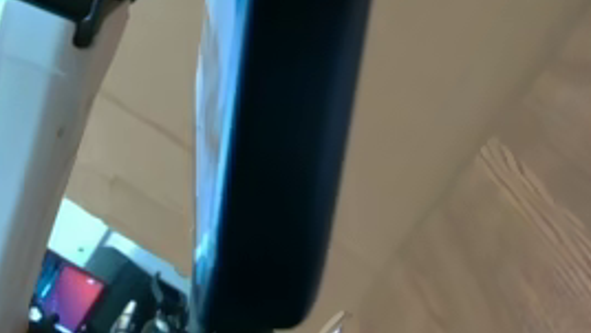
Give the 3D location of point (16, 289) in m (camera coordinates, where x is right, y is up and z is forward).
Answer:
(-0.105, -0.046, 0.265)

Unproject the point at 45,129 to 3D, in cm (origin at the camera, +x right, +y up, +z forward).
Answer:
(-8.3, 1.2, 23.1)

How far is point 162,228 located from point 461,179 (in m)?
0.361

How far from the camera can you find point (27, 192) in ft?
0.792

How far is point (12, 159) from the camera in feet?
0.766

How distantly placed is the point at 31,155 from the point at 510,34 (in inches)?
26.95

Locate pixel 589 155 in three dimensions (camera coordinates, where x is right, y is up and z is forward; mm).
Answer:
(258, 12, 659)

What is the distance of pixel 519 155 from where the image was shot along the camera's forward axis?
77.1 centimetres

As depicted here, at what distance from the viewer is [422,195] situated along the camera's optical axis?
0.873 m

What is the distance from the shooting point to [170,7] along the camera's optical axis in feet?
2.546

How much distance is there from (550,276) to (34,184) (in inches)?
18.96

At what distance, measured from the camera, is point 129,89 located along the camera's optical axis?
813 mm

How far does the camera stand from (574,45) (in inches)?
31.49

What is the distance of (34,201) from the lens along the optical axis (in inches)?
9.64

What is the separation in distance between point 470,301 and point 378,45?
0.964 feet

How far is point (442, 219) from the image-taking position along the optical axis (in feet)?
2.759

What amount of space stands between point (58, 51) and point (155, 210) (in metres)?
0.659

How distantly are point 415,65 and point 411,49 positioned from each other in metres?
0.019
